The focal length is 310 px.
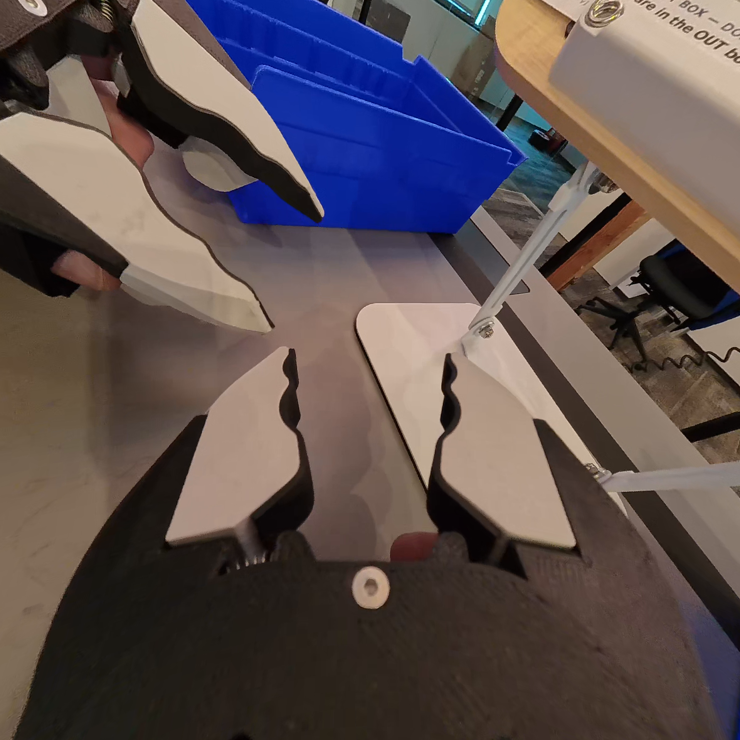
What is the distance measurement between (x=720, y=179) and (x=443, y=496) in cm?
12.9

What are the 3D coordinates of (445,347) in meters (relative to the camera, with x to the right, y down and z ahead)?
(0.063, -0.019, 0.258)

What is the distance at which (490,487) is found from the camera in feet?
0.231

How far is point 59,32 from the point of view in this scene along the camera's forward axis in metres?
0.094

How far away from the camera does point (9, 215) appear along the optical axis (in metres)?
0.082

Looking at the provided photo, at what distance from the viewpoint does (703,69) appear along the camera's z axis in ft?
0.298

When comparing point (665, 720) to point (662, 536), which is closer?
point (665, 720)

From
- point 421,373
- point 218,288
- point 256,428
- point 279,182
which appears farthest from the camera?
point 421,373

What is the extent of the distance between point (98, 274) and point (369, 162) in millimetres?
201

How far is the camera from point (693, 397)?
2558 millimetres

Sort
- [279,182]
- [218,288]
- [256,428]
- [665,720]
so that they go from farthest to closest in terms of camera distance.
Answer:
1. [279,182]
2. [218,288]
3. [256,428]
4. [665,720]

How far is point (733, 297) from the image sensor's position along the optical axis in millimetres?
2009

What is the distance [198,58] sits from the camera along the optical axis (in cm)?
11.9

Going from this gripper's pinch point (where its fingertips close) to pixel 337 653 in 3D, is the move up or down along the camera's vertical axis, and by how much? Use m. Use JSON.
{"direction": "down", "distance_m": 0.047}

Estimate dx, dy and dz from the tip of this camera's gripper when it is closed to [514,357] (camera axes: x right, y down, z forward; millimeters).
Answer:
(135, -4, 146)

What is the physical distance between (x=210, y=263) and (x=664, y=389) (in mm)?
3281

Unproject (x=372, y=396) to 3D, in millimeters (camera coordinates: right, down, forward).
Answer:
(2, 17, 204)

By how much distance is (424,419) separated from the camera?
0.207m

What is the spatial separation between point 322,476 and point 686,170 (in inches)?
7.38

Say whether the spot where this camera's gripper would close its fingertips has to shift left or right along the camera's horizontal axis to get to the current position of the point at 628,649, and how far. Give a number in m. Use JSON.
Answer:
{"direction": "right", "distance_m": 0.038}

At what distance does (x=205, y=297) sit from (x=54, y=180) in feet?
0.157

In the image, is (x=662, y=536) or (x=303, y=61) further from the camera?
(x=303, y=61)

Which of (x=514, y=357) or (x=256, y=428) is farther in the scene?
(x=514, y=357)

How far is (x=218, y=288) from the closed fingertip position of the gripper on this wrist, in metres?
0.068

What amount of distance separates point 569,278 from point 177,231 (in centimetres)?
274.1

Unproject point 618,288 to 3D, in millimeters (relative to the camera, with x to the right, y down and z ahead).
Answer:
(2560, -840, 3200)

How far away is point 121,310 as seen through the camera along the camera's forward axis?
0.546 ft
